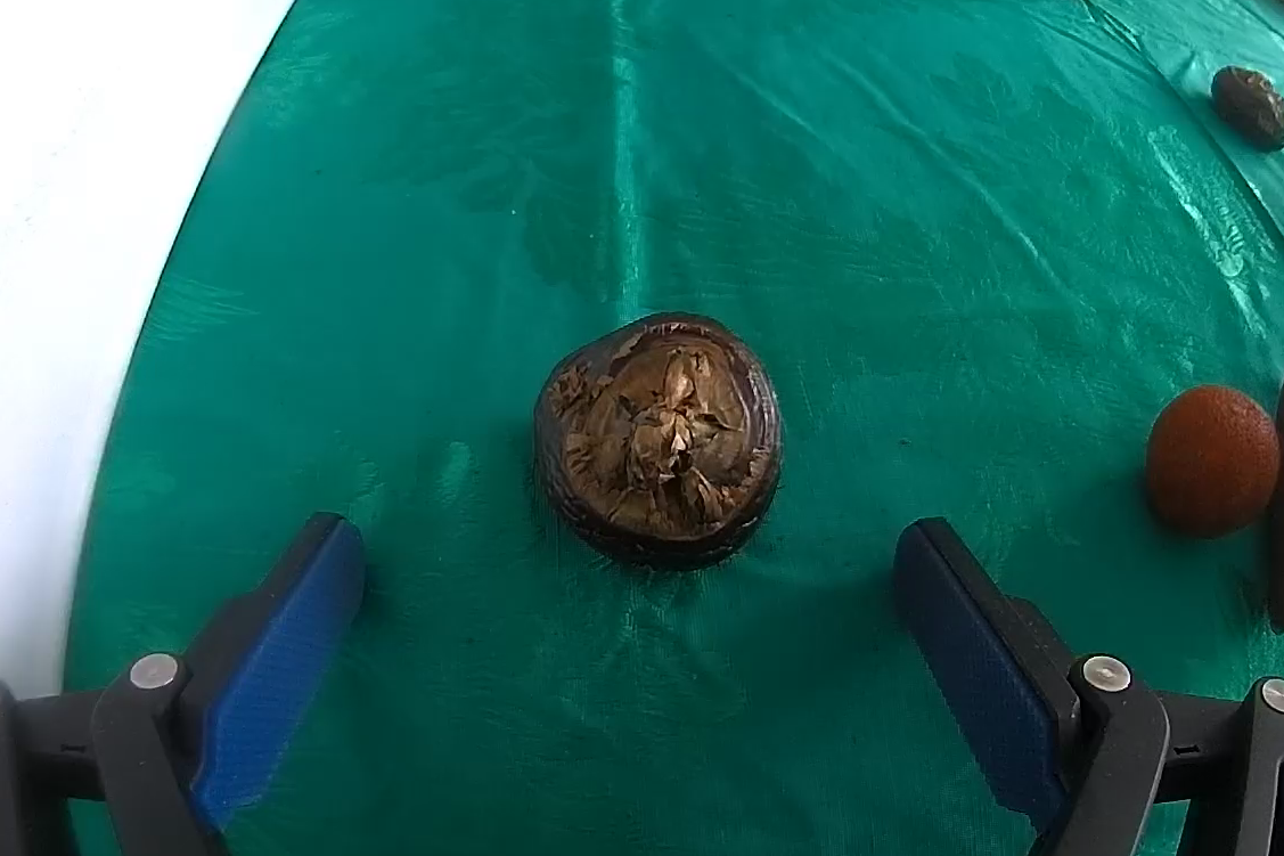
Q: To widen the gap between the dark brown wrinkled fruit at (655, 429) and the round orange fruit at (1212, 449), which way in the picture should the dark brown wrinkled fruit at (655, 429) be slid, right or left?
A: right
B: left
A: B: left
Q: If the dark brown wrinkled fruit at (655, 429) and the round orange fruit at (1212, 449) were swept leftward together in the camera's view, which of the round orange fruit at (1212, 449) or the dark brown wrinkled fruit at (655, 429) would be at the back, liable to be bumped from behind?
A: the round orange fruit
B: the dark brown wrinkled fruit
A: A: the round orange fruit
